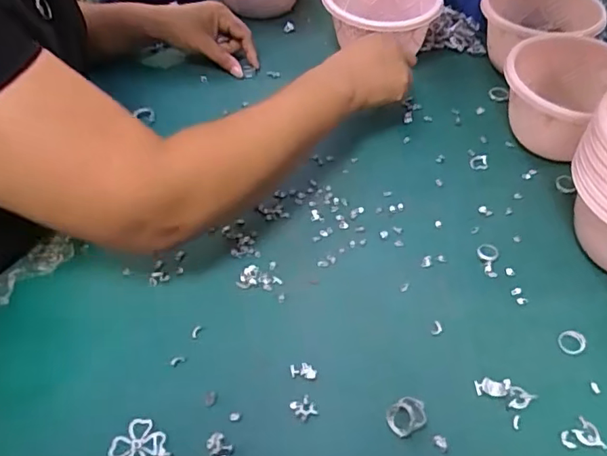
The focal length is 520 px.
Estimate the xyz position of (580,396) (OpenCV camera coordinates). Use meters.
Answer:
(0.214, 0.130, 0.384)

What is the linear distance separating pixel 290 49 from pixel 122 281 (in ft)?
1.384

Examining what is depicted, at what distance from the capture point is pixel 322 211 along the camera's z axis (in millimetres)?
525

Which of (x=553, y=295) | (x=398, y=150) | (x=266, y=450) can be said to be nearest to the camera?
(x=266, y=450)

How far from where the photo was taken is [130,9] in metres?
0.650

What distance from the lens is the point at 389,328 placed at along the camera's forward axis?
439mm

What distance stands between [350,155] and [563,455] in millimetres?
353

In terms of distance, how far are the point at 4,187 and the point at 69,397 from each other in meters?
0.169

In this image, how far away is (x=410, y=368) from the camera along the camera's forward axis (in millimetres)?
411

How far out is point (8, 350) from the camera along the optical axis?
456 millimetres

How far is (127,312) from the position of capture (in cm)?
46.7

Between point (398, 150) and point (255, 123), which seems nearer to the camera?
point (255, 123)

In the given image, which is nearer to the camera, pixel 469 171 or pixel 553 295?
pixel 553 295

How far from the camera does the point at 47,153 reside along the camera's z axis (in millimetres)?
335

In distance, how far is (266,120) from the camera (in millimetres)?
447

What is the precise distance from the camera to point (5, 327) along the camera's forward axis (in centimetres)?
47.0

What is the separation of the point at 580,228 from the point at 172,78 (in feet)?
1.740

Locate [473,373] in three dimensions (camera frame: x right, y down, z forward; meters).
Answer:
(0.135, 0.115, 0.404)

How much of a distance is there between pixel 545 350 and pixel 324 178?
275mm

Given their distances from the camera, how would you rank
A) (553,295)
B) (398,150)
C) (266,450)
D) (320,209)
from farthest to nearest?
(398,150)
(320,209)
(553,295)
(266,450)

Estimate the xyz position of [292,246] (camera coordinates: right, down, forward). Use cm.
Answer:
(-0.8, 1.7, 49.9)
